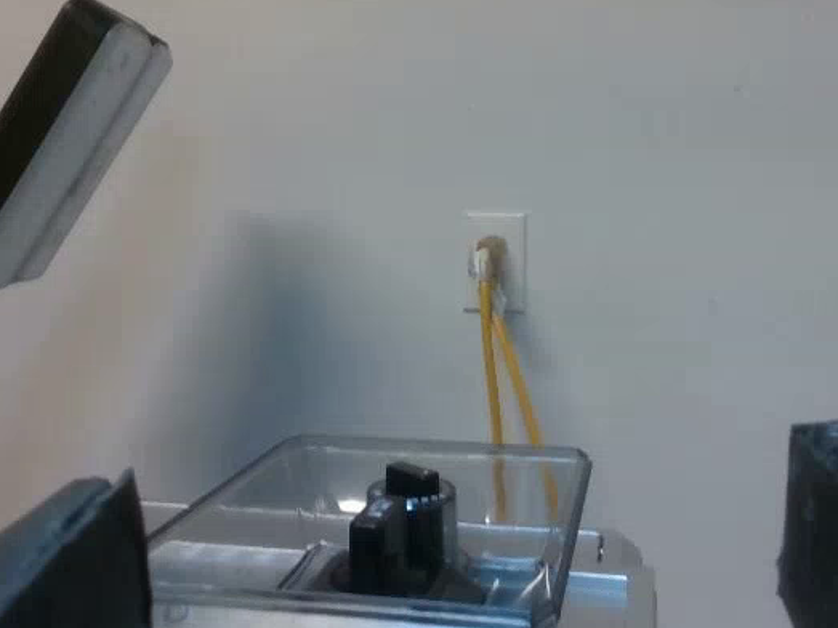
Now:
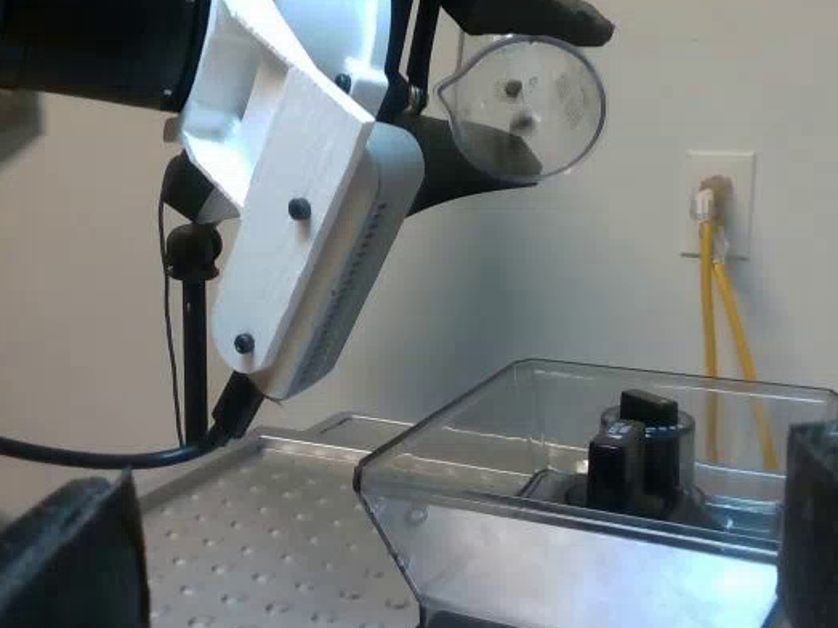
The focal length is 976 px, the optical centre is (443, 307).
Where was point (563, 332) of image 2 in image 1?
[353, 390]
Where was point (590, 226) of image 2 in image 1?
[375, 285]
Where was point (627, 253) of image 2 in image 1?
[412, 310]
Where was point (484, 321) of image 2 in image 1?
[274, 383]
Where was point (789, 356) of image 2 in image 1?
[565, 402]
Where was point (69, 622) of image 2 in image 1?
on the gripper
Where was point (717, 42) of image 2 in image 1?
[484, 109]
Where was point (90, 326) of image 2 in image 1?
out of view
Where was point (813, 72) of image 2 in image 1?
[571, 138]
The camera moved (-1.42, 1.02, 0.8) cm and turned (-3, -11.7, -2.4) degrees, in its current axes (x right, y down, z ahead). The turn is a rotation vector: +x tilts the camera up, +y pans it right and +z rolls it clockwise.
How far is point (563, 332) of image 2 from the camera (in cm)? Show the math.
Same point in image 1: (353, 390)
Lens distortion: small
With the camera's turn undone = (353, 390) rotated by (3, 11.7, 2.4) degrees = (551, 339)
Shift in x = 551 - 563 = -12 px
Pixels from centre = 551 - 443 = 108 px
Depth = (focal length * move right - pixels from centre * move ahead) / shift = (976 * (-1.42) - 108 * 0.8) / (-12) = (-1385.92 - 86.4) / (-12) = -1472.32 / (-12) = 122.7 cm
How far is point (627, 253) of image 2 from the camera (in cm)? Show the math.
Same point in image 1: (412, 310)
Lens distortion: small
With the camera's turn undone = (412, 310) rotated by (3, 11.7, 2.4) degrees = (614, 261)
Shift in x = 614 - 627 = -13 px
Pixels from centre = 614 - 443 = 171 px
Depth = (focal length * move right - pixels from centre * move ahead) / shift = (976 * (-1.42) - 171 * 0.8) / (-13) = (-1385.92 - 136.8) / (-13) = -1522.72 / (-13) = 117.1 cm
